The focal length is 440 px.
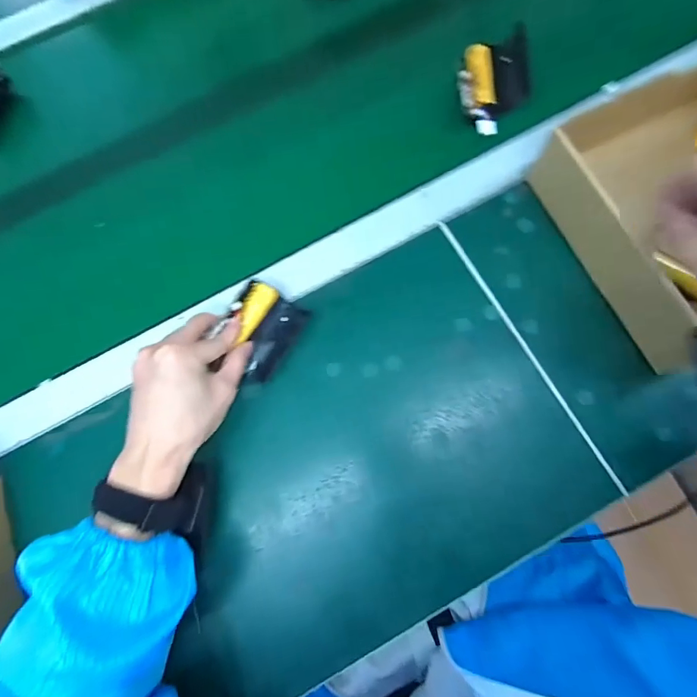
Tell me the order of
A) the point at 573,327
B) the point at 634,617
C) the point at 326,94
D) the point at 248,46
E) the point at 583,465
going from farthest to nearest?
the point at 248,46 → the point at 326,94 → the point at 573,327 → the point at 583,465 → the point at 634,617

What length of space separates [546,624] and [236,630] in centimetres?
24.7

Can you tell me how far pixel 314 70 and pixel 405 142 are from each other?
13.3 cm

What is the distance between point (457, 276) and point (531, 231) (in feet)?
0.285

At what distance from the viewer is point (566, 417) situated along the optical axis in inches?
15.32

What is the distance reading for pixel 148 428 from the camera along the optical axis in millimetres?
308

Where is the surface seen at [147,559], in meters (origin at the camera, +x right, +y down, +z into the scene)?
(-0.134, 0.141, 0.291)

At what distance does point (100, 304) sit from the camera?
2.176 feet

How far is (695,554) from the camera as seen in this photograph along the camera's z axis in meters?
0.648

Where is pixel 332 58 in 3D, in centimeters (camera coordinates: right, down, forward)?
(-1.9, -33.0, 49.9)

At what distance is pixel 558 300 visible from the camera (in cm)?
42.3

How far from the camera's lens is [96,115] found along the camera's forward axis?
549 mm

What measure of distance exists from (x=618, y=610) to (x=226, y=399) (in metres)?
0.325

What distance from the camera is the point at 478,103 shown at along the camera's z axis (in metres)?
0.447

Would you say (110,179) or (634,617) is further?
(110,179)

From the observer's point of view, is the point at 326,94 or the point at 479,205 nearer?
the point at 479,205

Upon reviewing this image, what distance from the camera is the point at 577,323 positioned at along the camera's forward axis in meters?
0.421

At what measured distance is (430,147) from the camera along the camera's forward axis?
501mm

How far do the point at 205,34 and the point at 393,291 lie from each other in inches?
16.73

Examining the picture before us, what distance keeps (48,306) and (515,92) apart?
0.689m

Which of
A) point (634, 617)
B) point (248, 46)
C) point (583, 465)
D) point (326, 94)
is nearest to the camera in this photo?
point (634, 617)

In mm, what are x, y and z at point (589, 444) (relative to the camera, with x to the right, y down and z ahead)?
(211, 84, 383)
